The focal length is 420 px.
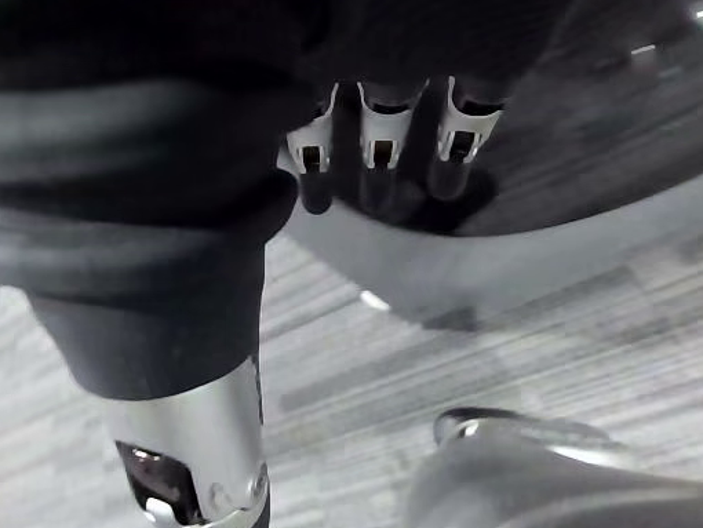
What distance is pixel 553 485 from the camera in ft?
0.557

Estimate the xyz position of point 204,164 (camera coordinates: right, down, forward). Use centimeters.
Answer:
(-1.8, -1.2, 5.2)

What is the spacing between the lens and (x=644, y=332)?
48.7 centimetres

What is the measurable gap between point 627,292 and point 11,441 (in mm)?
1265

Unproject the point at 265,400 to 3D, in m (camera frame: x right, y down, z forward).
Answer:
(-0.141, 0.224, 0.661)

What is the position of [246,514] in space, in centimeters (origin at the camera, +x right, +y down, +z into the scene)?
(-2.4, 5.7, 9.0)

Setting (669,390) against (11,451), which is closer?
(669,390)

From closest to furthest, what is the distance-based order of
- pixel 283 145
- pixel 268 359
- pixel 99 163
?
pixel 99 163
pixel 283 145
pixel 268 359

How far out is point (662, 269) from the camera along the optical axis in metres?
0.504

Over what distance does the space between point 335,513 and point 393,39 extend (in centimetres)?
61.6

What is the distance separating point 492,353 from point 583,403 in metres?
0.113

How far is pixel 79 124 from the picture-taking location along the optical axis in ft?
0.150

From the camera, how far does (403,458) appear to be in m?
0.539

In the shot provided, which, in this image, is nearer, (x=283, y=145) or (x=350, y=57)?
(x=350, y=57)

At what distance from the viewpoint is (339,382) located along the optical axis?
0.616 metres

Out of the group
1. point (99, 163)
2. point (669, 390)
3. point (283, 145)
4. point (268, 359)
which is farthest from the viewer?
point (268, 359)

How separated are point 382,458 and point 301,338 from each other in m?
0.225

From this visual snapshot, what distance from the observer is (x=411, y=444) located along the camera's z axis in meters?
0.540

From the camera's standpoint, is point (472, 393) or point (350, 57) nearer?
point (350, 57)

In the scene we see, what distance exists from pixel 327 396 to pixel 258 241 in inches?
23.14

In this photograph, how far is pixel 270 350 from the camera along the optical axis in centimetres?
69.0

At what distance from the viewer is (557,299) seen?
535 millimetres

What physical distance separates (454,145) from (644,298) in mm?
465
